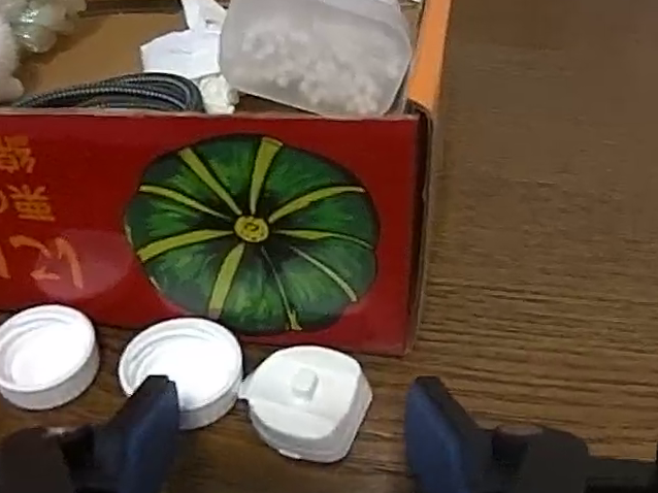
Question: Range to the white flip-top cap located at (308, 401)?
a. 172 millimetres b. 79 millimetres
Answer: a. 172 millimetres

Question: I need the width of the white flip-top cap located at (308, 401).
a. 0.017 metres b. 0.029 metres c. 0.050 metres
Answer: b. 0.029 metres

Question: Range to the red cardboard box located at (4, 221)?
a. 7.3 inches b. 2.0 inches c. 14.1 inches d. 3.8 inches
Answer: a. 7.3 inches

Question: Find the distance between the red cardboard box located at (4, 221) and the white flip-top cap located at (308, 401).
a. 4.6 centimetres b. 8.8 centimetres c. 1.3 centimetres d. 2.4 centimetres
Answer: b. 8.8 centimetres

